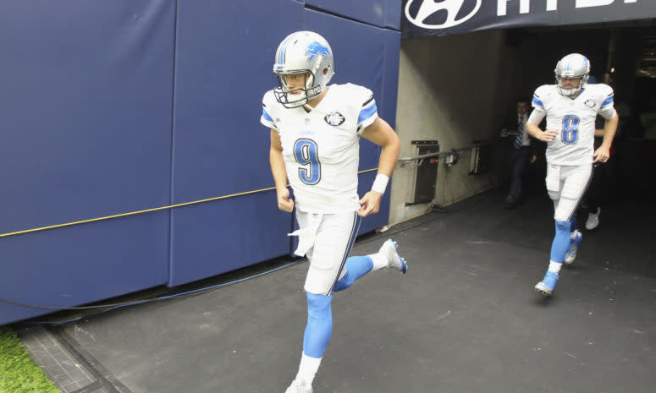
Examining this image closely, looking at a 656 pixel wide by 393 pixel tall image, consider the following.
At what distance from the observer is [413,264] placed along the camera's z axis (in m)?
4.96

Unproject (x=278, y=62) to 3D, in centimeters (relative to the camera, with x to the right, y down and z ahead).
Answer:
(-26, -70, 246)

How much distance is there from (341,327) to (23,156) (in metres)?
2.43

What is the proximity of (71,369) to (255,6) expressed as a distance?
122 inches

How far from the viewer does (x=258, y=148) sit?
171 inches

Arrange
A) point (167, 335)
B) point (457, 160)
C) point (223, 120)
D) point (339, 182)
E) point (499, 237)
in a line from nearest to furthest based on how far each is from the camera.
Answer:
point (339, 182), point (167, 335), point (223, 120), point (499, 237), point (457, 160)

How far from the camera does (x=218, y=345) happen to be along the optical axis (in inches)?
128

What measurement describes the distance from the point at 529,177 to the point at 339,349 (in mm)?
8114

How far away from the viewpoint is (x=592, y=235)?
614 cm

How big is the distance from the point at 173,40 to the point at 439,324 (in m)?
2.97

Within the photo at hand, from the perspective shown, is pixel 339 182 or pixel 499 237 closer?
pixel 339 182

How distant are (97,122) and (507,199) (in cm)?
619

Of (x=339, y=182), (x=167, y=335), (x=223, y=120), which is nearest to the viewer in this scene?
(x=339, y=182)

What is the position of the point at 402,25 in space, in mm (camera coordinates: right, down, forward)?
(939, -2156, 5953)

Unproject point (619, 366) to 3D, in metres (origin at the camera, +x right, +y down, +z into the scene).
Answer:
(1.92, 1.12, 3.11)

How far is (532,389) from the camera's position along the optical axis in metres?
2.83

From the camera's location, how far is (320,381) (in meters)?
2.87

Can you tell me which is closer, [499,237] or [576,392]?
[576,392]

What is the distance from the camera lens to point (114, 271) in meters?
3.53

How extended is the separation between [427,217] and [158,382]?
4887 millimetres

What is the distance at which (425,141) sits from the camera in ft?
22.5

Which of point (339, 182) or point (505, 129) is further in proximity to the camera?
point (505, 129)

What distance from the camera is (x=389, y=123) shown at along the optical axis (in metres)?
5.92
